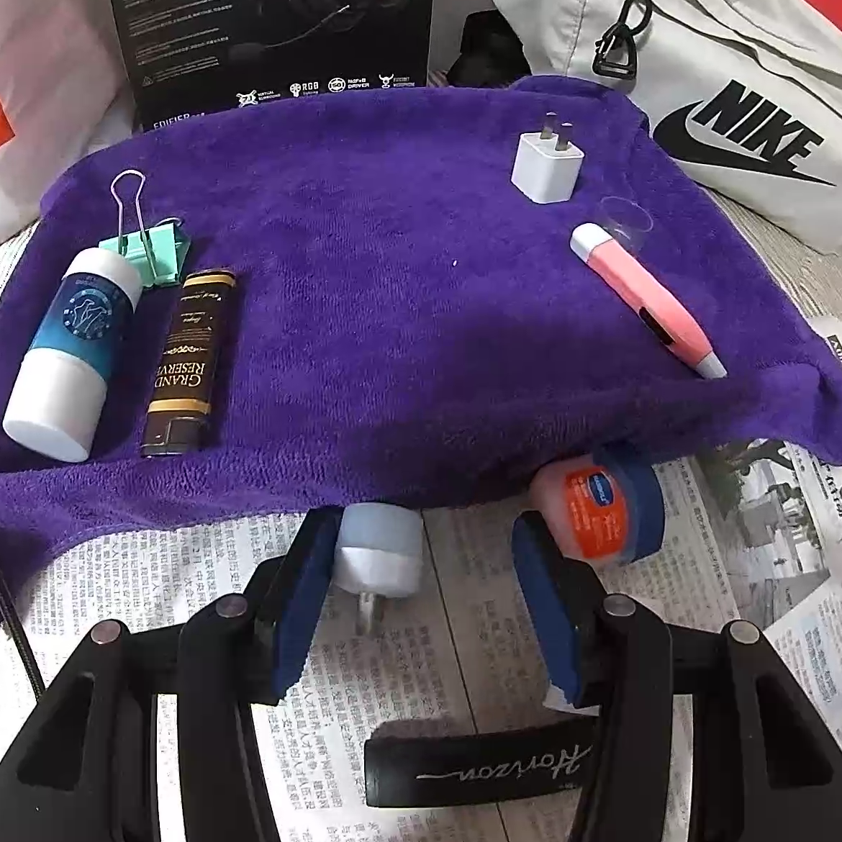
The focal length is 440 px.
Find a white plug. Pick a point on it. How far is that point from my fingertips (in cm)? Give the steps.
Where the fingertips would meet: pixel (424, 523), depth ~ 13.1 cm
White plug: pixel (378, 546), depth ~ 10.4 cm
Ahead = object depth - fingertip depth = 10.4 - 13.1 = -2.7 cm
Right of the fingertips ~ -1.1 cm
Down from the fingertips ~ -0.1 cm
Straight-line distance = sqrt(ahead**2 + right**2 + down**2) = sqrt((-2.7)**2 + (-1.1)**2 + (-0.1)**2) = 2.9 cm
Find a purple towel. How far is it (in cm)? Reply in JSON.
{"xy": [360, 283], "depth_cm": 16.5}
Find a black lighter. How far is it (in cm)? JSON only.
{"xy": [476, 769], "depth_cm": 8.5}
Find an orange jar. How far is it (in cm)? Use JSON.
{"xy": [601, 510], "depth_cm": 11.1}
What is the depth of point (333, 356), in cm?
14.8
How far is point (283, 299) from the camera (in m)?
0.16
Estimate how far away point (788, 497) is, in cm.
13.5
